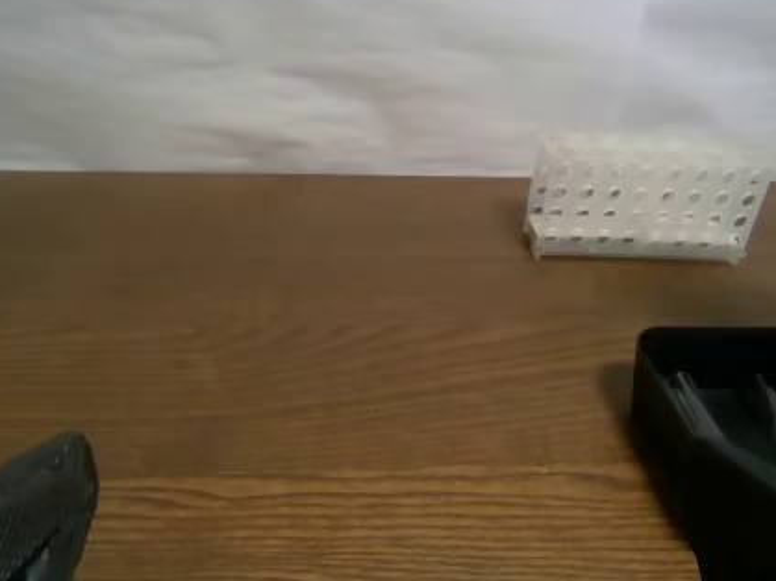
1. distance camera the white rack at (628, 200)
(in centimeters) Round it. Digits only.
47
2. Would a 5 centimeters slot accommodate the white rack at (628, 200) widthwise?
no
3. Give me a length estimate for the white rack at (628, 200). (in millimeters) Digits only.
180
